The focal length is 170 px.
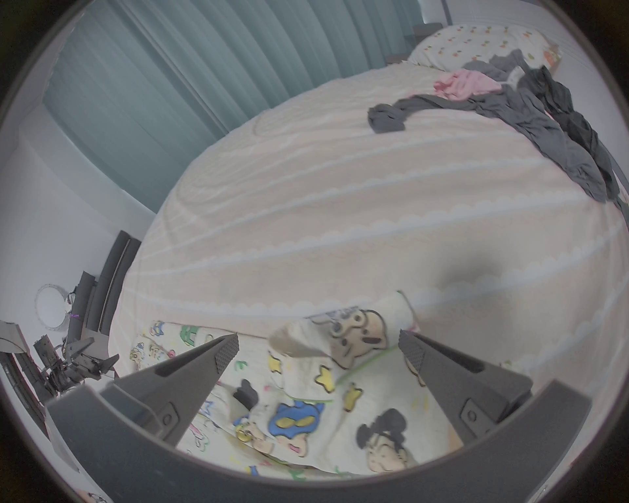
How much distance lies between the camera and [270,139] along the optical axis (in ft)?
1.46

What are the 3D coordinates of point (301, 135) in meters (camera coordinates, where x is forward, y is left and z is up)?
(0.364, 0.030, 0.283)

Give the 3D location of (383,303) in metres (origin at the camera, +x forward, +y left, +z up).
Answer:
(0.136, -0.060, -0.044)

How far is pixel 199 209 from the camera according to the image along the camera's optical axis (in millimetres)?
423

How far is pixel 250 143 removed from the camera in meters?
0.52

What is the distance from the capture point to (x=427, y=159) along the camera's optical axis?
18.7 cm

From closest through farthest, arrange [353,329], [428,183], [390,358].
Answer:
1. [390,358]
2. [353,329]
3. [428,183]

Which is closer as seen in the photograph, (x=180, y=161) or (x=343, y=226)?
(x=343, y=226)

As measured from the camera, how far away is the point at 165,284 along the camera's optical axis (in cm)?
32.0

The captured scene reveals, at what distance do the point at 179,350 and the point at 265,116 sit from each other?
1032mm

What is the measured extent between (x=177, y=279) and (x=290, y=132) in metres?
0.46

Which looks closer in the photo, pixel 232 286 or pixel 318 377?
pixel 318 377

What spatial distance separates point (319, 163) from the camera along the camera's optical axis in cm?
27.3

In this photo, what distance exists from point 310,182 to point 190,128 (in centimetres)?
158.2

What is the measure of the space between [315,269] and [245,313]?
4.01 inches

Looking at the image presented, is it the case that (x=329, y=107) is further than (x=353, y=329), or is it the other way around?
(x=329, y=107)

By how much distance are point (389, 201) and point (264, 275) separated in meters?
0.17

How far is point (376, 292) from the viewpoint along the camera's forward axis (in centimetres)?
14.3

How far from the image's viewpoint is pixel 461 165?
162 mm

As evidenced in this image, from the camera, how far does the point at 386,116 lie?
0.24 metres

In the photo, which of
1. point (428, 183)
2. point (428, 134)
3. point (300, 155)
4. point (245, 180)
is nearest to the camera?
point (428, 183)

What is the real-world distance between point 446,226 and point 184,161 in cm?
199.6

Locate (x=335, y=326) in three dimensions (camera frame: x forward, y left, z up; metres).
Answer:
(0.143, -0.019, -0.066)
